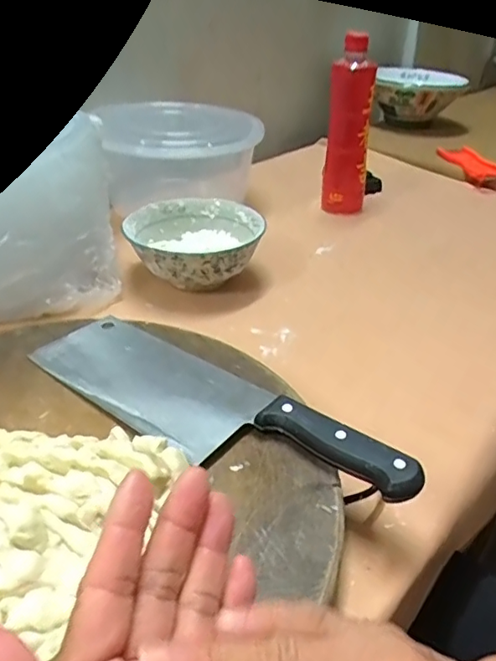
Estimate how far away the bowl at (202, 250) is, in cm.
60.8
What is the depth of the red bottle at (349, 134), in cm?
76.2
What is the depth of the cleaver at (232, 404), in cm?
37.4
